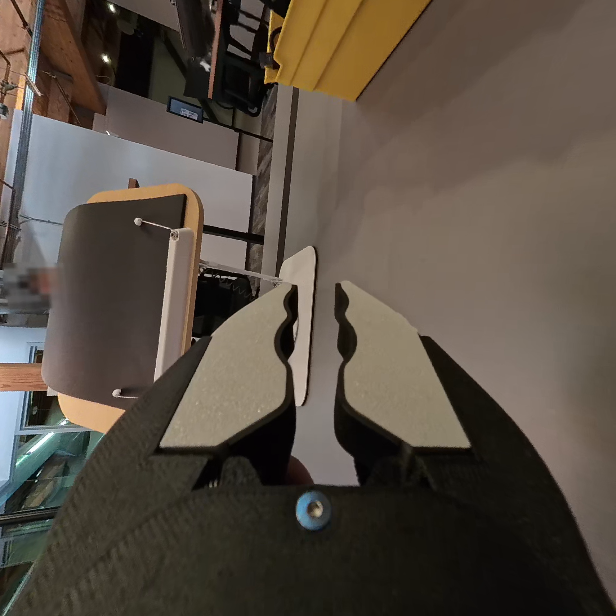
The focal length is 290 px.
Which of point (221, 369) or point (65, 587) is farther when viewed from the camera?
point (221, 369)

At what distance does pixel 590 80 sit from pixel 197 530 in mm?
211

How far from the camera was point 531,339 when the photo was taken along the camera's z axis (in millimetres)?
137

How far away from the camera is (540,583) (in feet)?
0.132

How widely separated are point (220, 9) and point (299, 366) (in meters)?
2.354

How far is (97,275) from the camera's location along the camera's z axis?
43.0cm

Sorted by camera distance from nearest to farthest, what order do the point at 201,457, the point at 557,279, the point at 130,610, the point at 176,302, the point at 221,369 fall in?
the point at 130,610, the point at 201,457, the point at 221,369, the point at 557,279, the point at 176,302

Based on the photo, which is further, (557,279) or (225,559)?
(557,279)

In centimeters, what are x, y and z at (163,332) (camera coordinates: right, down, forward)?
(-16.8, 2.9, 34.3)

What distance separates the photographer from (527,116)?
14.9cm

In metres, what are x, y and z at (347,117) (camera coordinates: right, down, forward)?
(0.048, -0.230, 0.351)

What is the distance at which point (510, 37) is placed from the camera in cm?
16.2

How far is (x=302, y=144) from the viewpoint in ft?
1.660

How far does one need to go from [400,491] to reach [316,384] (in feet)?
1.030

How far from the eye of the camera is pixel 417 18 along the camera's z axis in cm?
24.1

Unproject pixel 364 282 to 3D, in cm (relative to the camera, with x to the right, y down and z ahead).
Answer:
(5.5, -2.4, 28.1)

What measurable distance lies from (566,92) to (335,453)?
317 mm

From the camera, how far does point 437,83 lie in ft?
0.701

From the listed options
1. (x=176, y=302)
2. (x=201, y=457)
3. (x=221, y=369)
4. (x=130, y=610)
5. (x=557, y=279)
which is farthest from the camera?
(x=176, y=302)

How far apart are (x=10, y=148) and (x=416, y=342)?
5.415m

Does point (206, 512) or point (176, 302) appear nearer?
point (206, 512)

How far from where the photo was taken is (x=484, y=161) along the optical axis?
0.170 m

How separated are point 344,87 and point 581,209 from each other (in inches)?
11.04
